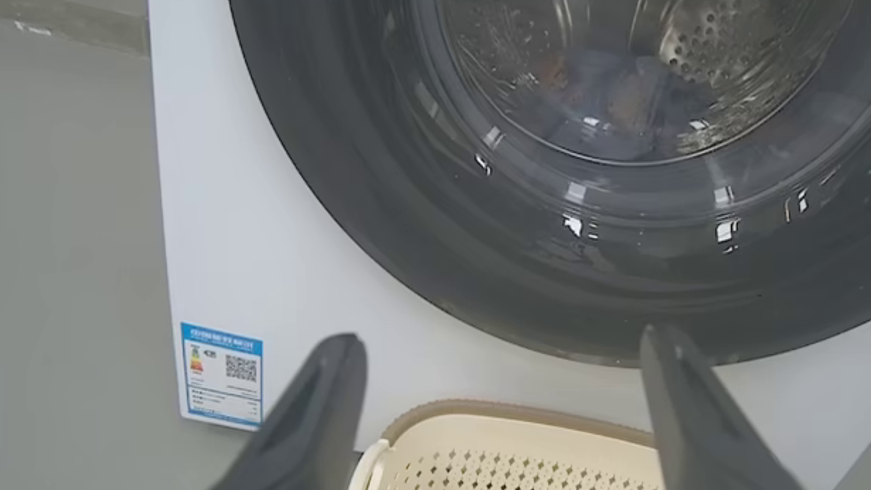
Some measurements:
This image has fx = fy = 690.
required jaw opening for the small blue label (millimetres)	65
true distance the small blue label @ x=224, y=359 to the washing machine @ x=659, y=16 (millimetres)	408
